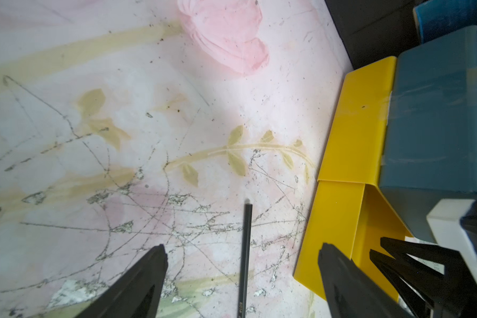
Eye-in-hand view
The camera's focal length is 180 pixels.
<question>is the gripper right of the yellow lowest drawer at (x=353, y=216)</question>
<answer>no</answer>
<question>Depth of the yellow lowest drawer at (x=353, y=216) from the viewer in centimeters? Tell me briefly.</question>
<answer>Maybe 20.3 cm.</answer>
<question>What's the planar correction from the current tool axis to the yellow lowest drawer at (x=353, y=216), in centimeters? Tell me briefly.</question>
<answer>It's 12.6 cm right and 6.3 cm down.</answer>
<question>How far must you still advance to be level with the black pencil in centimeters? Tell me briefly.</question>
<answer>Approx. 7.2 cm.</answer>
